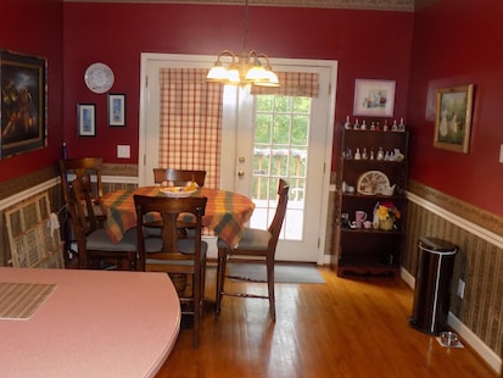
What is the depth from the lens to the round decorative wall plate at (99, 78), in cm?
518.4
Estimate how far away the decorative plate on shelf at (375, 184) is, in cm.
499.2
